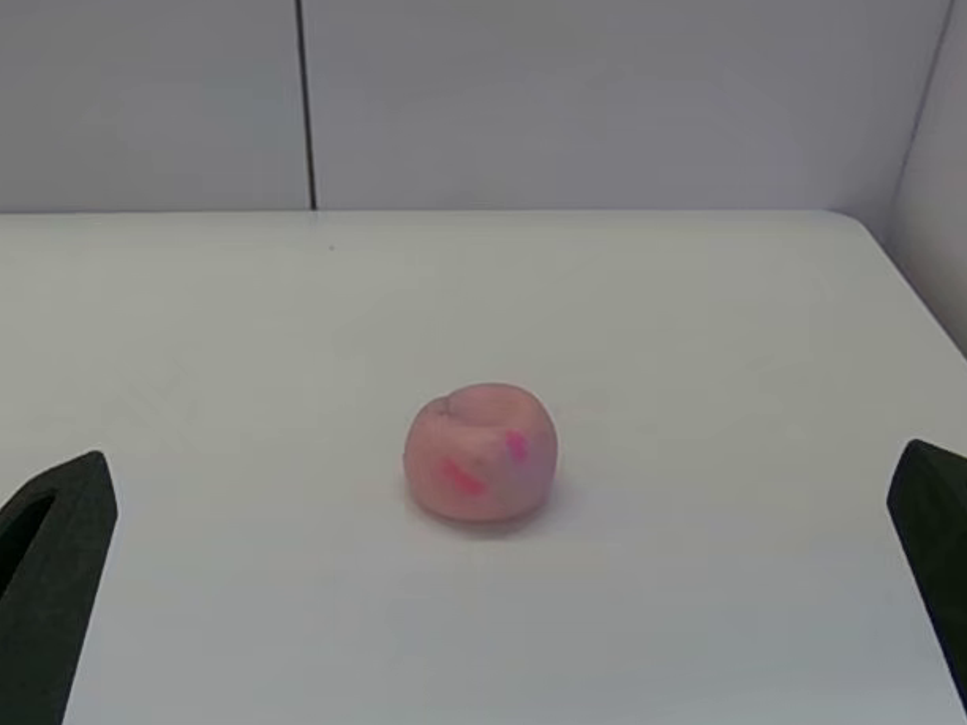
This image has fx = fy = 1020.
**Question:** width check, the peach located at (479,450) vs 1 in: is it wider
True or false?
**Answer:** true

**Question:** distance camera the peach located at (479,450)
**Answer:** about 15 in

